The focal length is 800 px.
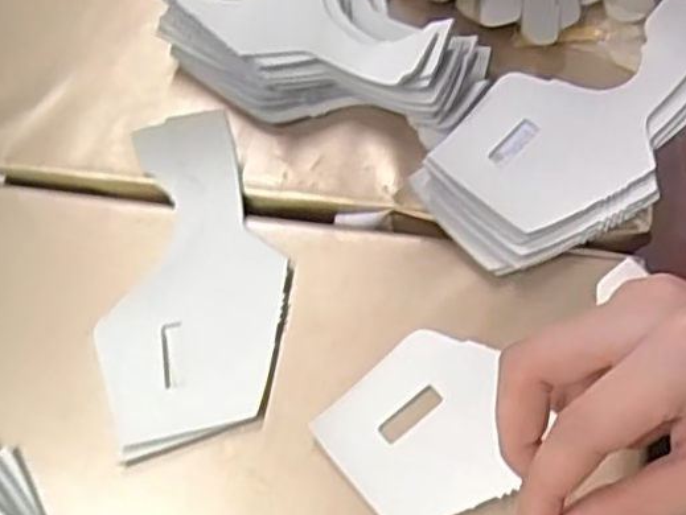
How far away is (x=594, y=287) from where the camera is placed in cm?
41.3

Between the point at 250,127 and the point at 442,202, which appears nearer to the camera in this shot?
the point at 442,202

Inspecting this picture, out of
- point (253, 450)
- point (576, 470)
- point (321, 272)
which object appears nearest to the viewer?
point (576, 470)

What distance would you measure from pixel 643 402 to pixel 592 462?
0.077 feet

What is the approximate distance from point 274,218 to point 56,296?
0.415ft

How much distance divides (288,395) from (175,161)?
0.15 m

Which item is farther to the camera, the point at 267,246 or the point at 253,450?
the point at 267,246

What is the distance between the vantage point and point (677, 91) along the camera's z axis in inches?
17.39

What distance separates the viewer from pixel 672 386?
22.1cm

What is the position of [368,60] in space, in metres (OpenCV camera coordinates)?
(0.014, -0.111, 0.443)

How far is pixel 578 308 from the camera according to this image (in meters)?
0.41

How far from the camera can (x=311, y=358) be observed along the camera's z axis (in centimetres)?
41.5

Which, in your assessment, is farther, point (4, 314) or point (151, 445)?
point (4, 314)

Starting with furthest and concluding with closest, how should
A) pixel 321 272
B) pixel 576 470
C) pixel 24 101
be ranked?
pixel 24 101, pixel 321 272, pixel 576 470

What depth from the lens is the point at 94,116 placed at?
1.603 feet

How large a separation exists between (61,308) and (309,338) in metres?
0.14

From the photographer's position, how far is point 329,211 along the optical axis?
17.93 inches

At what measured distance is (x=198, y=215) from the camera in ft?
1.49

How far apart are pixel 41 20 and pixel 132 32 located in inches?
2.51

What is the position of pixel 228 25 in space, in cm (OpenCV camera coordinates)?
(-6.6, -13.4, 45.8)

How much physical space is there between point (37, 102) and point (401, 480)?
316mm

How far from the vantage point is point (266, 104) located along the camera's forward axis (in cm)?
46.2

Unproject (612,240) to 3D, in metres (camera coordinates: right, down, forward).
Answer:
(0.147, -0.009, 0.429)
